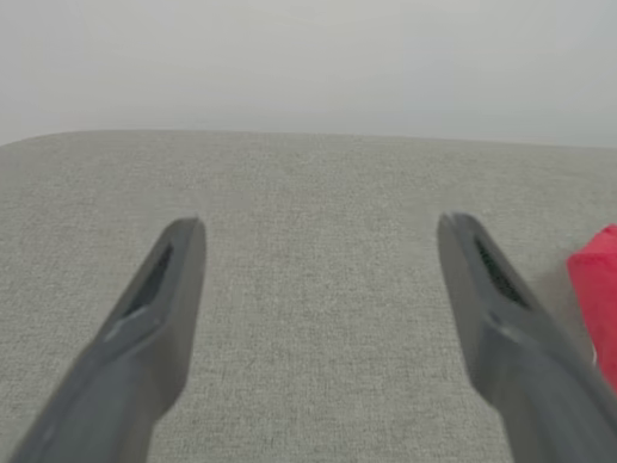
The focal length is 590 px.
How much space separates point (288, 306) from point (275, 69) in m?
0.364

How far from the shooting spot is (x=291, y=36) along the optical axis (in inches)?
23.68

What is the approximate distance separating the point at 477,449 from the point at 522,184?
0.224 m

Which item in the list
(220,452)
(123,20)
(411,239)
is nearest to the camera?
(220,452)

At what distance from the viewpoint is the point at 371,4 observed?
579 mm

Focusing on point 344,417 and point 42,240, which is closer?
point 344,417

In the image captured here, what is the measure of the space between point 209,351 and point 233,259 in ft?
0.228

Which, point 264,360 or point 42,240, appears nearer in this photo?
point 264,360

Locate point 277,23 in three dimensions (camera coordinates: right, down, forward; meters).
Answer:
(-0.034, -0.217, 0.593)

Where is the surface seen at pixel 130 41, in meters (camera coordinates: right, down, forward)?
(-0.190, -0.201, 0.606)

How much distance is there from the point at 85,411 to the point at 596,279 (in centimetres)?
26.6

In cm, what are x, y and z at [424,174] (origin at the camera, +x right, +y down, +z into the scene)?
(8.6, -4.3, 44.4)

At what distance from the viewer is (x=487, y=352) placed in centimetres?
8.2

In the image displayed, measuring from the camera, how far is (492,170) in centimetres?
44.8

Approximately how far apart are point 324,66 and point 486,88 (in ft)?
0.603

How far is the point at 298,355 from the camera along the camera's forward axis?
1.015 ft

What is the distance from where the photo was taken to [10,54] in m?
0.617

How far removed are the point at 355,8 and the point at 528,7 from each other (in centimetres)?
18.1

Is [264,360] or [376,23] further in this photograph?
[376,23]

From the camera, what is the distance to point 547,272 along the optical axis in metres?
0.350

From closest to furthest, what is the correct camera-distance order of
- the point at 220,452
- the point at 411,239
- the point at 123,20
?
the point at 220,452
the point at 411,239
the point at 123,20

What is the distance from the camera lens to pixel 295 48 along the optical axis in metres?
0.610

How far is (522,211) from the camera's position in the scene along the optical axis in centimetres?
40.3
